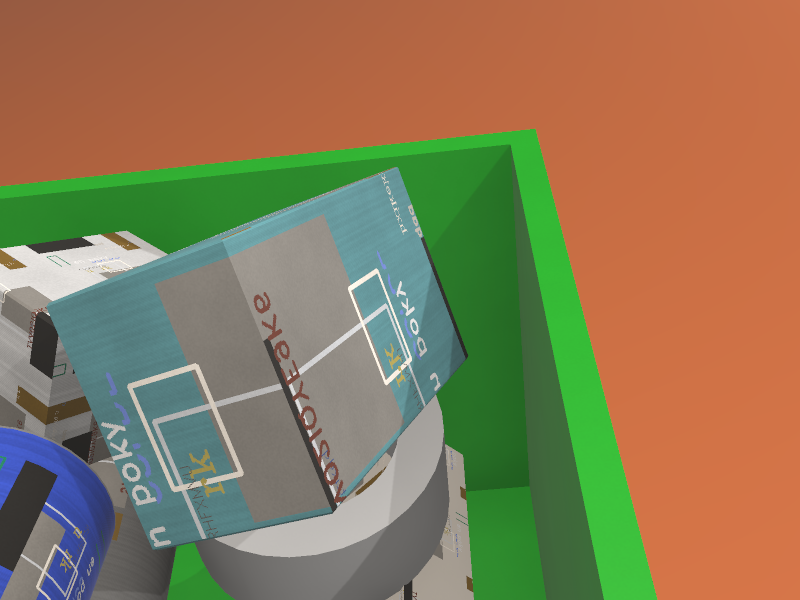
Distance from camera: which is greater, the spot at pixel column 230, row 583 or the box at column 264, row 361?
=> the spot at pixel column 230, row 583
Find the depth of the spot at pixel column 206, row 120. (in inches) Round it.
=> 40 in
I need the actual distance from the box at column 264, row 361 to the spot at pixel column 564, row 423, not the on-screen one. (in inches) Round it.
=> 4 in
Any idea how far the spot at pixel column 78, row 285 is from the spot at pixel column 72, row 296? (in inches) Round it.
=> 4 in
